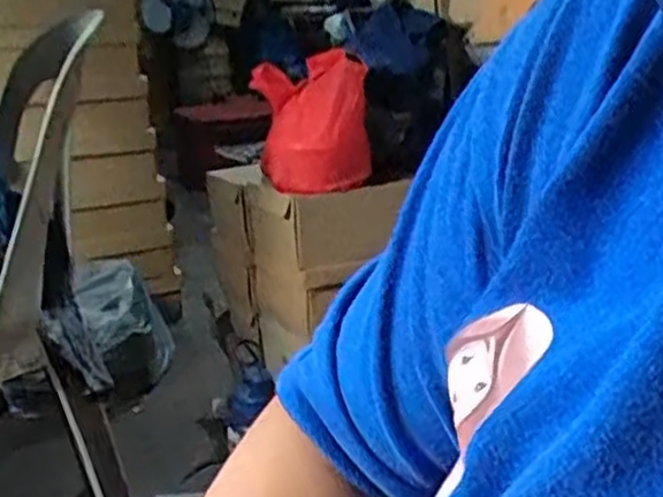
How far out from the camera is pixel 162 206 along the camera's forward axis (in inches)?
82.76

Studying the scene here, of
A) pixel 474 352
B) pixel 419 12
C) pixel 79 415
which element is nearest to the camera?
pixel 474 352

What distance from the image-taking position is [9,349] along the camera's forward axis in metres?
0.936

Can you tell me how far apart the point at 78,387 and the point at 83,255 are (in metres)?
0.777

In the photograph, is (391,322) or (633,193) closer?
(633,193)

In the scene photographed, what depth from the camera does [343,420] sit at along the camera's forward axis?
0.314m

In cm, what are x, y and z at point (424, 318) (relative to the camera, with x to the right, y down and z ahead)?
(2.9, 2.2, 26.2)

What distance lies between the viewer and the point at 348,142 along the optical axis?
112.2 cm

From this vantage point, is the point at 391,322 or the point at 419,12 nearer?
the point at 391,322

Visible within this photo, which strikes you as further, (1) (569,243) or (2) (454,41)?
(2) (454,41)

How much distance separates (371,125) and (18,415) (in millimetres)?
928

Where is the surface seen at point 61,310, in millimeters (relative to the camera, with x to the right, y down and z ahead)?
(-339, 77, 1049)

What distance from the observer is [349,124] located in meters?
1.115

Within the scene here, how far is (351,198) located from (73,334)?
410mm

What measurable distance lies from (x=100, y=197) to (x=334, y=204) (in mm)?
935

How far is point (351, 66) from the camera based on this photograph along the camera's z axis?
44.20 inches

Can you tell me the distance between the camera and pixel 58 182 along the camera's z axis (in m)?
1.086

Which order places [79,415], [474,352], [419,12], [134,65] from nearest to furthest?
[474,352], [79,415], [419,12], [134,65]

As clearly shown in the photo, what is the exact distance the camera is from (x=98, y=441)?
1.175 metres

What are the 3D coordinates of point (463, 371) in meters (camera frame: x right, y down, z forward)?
(0.034, 0.032, 0.215)

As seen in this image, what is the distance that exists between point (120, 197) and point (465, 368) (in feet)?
6.078

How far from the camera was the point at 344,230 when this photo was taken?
1.154m

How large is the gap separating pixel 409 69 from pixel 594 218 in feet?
3.424
